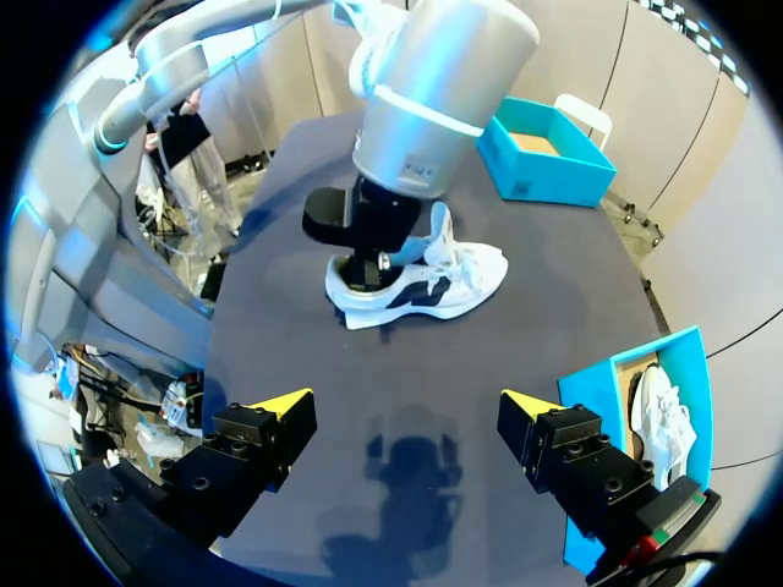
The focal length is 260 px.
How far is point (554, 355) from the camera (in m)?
0.38
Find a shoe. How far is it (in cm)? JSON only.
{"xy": [460, 274], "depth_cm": 37.5}
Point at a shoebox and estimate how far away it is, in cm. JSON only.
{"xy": [540, 158], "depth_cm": 42.0}
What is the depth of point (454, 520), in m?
0.28
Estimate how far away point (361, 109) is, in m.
1.52
